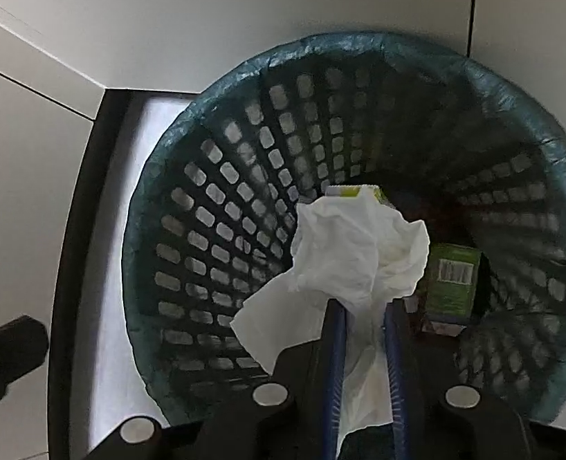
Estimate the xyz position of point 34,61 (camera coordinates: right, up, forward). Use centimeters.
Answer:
(-28.1, 17.3, 38.4)

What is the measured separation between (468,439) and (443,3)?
188 millimetres

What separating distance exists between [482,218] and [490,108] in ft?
0.488

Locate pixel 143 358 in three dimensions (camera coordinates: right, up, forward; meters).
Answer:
(-0.089, -0.079, 0.247)

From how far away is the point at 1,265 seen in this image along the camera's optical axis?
41.6cm

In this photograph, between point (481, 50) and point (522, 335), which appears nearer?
point (481, 50)

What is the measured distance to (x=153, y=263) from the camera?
27.1 cm

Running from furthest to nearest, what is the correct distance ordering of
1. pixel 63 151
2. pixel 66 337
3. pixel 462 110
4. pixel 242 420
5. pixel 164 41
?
1. pixel 66 337
2. pixel 63 151
3. pixel 164 41
4. pixel 462 110
5. pixel 242 420

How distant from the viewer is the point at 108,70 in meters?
0.420

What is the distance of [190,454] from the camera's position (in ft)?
0.228

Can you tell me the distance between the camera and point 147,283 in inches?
10.39

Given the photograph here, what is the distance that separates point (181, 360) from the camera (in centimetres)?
26.6

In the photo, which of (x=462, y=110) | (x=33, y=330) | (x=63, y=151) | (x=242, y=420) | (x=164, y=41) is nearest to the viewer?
(x=242, y=420)

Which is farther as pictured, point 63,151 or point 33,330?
point 63,151

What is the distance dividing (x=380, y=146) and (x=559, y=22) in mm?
202

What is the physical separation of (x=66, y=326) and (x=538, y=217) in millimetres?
583

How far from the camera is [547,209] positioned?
0.193 m

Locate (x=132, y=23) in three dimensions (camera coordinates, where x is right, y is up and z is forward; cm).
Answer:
(-12.4, 15.5, 29.1)

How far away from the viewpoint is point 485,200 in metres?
0.299

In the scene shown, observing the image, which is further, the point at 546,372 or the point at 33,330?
the point at 546,372

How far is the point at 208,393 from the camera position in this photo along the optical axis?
264mm

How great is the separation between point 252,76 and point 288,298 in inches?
5.90

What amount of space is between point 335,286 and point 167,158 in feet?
0.531
